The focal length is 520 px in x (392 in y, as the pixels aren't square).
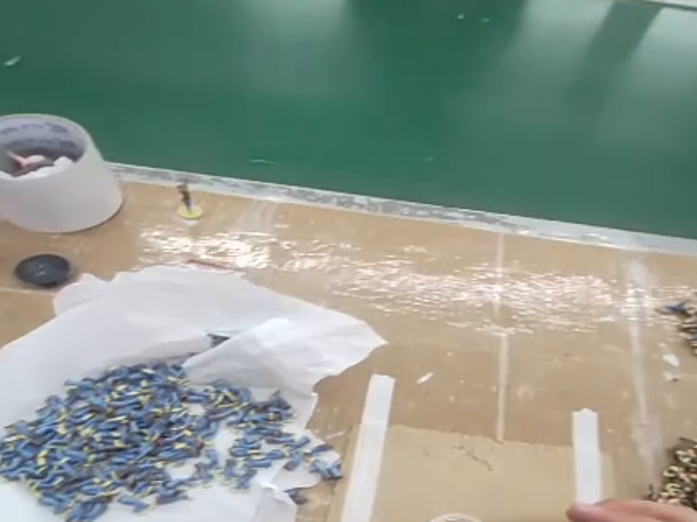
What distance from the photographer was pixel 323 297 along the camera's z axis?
37.4 centimetres

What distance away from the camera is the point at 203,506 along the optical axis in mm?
243

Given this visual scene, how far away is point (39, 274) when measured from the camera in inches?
14.48

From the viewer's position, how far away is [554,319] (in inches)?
14.71

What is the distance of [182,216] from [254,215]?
5.3cm

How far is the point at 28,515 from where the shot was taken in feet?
0.762

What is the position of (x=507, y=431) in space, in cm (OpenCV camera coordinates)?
(9.9, 13.5, 29.4)

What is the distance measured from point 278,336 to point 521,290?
0.195m

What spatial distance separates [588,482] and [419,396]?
0.401 feet

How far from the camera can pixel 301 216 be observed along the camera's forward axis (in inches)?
17.43

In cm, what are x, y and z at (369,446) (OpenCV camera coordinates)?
(1.2, 14.0, 27.9)

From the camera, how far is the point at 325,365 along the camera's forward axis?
0.282 meters

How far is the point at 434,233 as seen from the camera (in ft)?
1.446

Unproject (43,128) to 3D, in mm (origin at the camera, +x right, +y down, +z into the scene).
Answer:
(-208, -111, 426)

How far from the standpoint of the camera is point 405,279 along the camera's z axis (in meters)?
0.394
